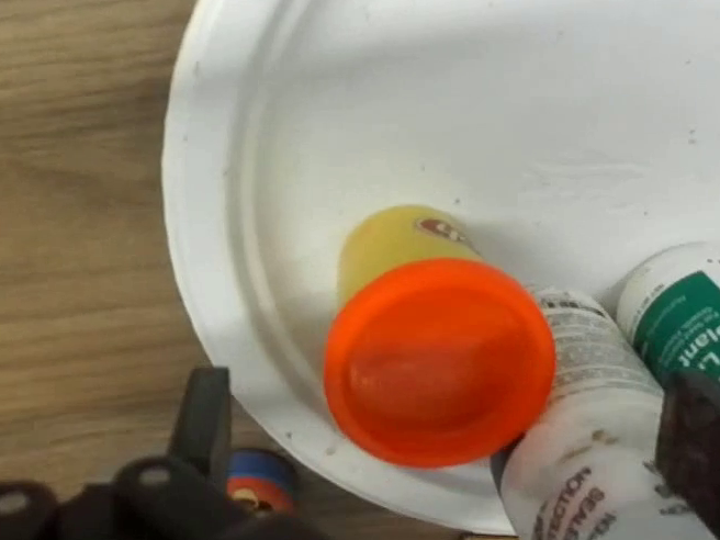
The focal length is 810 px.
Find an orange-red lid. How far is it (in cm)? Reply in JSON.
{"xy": [441, 350], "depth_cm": 17.2}
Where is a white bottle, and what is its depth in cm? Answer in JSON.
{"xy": [715, 321], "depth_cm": 19.1}
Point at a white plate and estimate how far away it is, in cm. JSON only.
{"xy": [627, 68], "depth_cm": 19.9}
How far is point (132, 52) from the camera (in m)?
0.196
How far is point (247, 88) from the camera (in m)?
0.182
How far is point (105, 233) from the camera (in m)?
0.217
